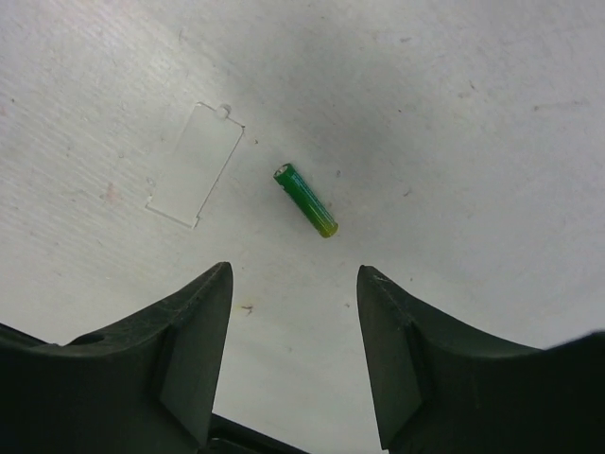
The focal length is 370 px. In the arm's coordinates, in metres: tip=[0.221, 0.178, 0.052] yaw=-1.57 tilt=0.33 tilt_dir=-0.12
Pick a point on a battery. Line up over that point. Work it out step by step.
Battery: pixel (286, 175)
Going straight down, the gripper lands at: (290, 210)
Error right in the picture ≈ -0.002 m
Error up in the picture ≈ 0.023 m
Picture right, in the arm's axes = (cos(yaw), sin(yaw)) = (cos(-1.57), sin(-1.57)) = (0.001, -1.000)
Picture up, in the arm's axes = (-sin(yaw), cos(yaw)) = (1.000, 0.001)
Move = error right × picture right + error up × picture up = -0.002 × (0.001, -1.000) + 0.023 × (1.000, 0.001) = (0.023, 0.002) m
Target = tip + move = (0.221, 0.178) + (0.023, 0.002) = (0.244, 0.180) m
Length of the move = √(0.023² + 0.002²) = 0.023 m
Lined up to begin with (within 0.02 m)? 0.023 ≥ 0.02, so no
